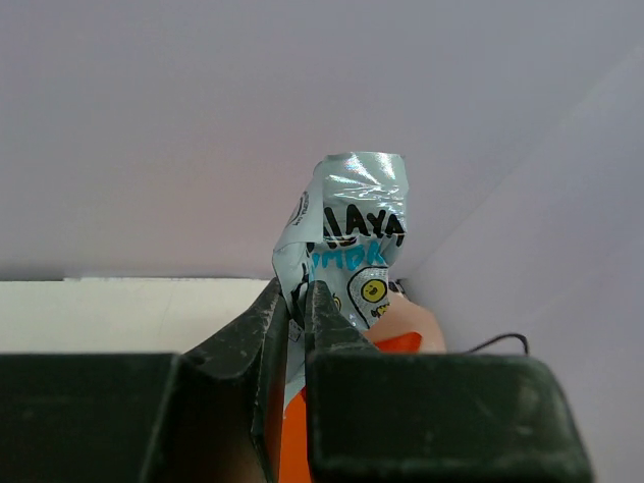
| depth to the spot at (618,57) | 66.8 centimeters |
| camera-to-spot at (468,260) distance | 87.4 centimeters |
| distance between the spot at (330,322) and the spot at (468,260) | 83.7 centimeters |
